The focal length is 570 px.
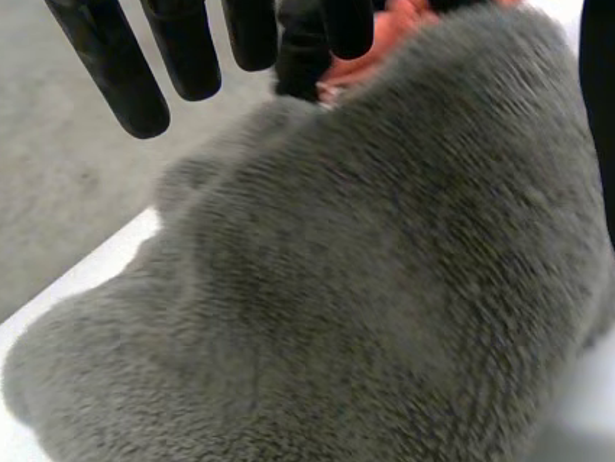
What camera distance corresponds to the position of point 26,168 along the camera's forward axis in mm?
689

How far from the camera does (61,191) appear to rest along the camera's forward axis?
27.97 inches

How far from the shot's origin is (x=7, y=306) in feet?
2.197

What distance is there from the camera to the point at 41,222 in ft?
2.282

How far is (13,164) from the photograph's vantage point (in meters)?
0.681

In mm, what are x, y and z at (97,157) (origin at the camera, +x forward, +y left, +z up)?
(738, 263, 93)

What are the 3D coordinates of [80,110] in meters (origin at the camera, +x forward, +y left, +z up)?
(0.728, 0.280, 0.149)

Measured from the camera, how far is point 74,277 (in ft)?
2.163

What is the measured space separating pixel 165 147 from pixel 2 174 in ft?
0.664

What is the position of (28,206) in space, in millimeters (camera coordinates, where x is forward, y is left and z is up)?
(688, 324, 29)

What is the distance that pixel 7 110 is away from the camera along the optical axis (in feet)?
2.228

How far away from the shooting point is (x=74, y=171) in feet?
2.365

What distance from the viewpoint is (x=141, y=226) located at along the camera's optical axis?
2.305 ft
